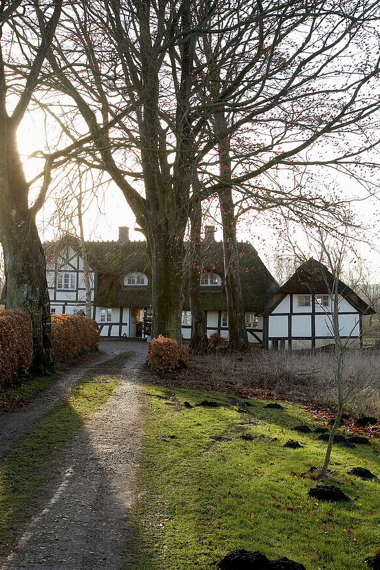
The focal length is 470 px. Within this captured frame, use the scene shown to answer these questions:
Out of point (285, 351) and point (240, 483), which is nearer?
point (240, 483)

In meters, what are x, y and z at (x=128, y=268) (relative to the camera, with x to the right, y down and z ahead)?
(-4.39, -1.18, 33.57)

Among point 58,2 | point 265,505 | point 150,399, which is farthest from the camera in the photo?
point 150,399

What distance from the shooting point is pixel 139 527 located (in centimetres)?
437

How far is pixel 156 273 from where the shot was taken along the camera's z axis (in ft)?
49.7

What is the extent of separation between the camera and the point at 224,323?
30867 millimetres

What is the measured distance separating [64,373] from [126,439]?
23.0ft

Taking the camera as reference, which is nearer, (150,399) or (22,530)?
(22,530)

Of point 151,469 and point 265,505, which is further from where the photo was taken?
point 151,469

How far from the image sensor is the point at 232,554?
374 centimetres

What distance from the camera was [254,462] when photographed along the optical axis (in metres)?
6.34

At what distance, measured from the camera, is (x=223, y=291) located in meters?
30.3

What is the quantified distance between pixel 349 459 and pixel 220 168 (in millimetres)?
13031

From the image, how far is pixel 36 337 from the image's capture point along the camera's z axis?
474 inches

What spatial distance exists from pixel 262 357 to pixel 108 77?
11.9 metres

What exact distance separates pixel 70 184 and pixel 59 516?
879 centimetres

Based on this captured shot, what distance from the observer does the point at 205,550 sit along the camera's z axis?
395cm

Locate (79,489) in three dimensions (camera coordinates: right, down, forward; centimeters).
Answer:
(-121, 223, 509)

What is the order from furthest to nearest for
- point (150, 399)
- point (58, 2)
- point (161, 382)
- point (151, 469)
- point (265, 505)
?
point (161, 382) > point (150, 399) > point (58, 2) > point (151, 469) > point (265, 505)

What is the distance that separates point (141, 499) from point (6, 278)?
8.31m

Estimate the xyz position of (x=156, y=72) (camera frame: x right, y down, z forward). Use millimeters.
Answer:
(-720, -4586, 10090)

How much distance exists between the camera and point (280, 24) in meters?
10.3

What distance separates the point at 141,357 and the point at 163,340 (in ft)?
21.1
